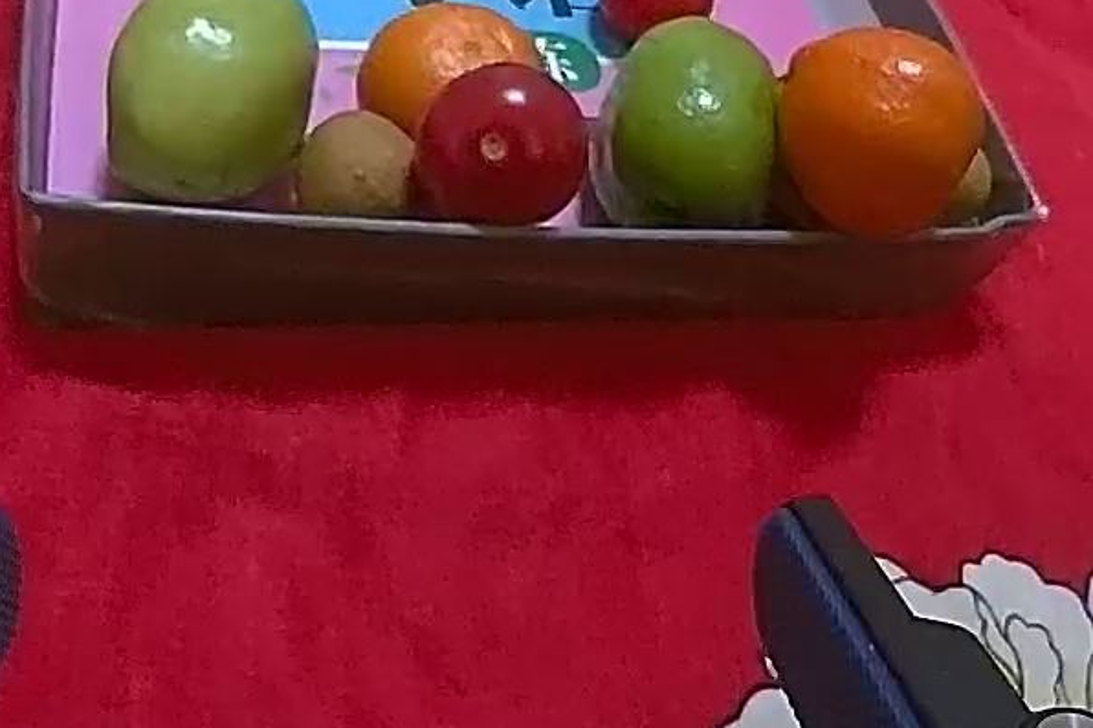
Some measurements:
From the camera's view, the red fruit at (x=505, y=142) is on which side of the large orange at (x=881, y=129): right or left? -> left
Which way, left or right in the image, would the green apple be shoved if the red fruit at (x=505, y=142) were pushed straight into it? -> left
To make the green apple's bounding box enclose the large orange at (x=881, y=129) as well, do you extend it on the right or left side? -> right
